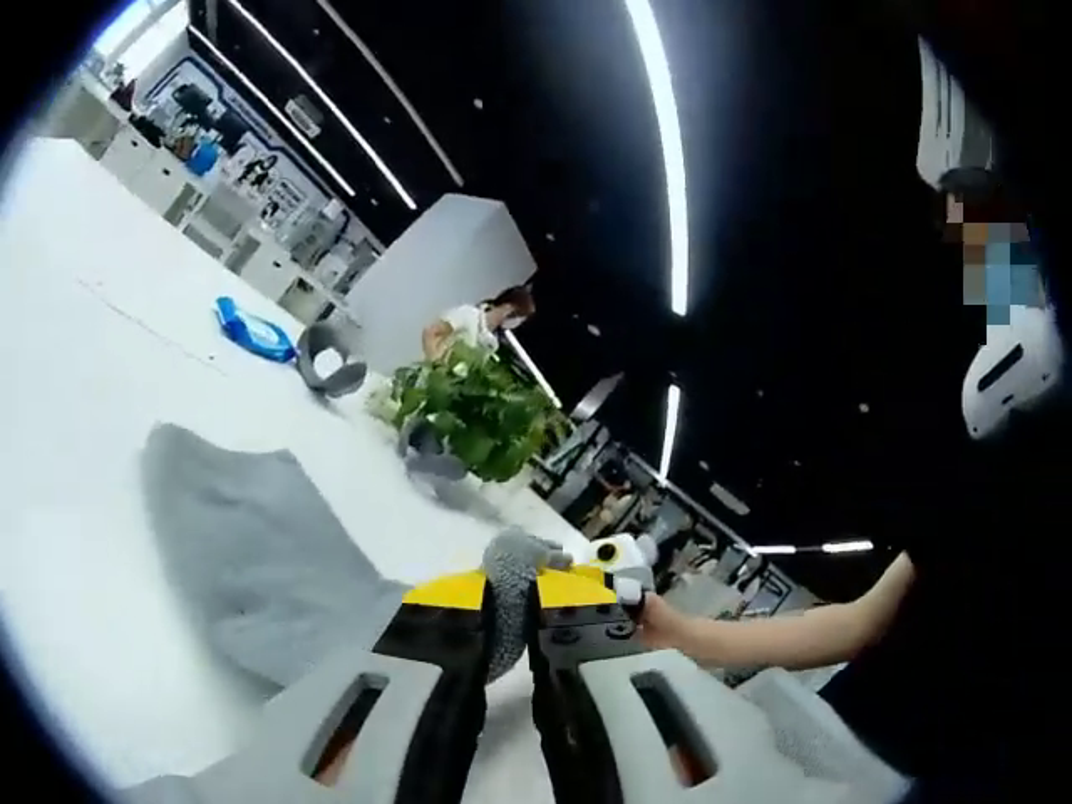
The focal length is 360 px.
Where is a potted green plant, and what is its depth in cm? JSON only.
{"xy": [489, 417], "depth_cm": 71.6}
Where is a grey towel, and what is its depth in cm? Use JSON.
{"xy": [280, 590], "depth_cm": 17.4}
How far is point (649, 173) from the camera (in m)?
2.015
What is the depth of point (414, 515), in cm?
49.3
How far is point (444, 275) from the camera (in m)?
3.287
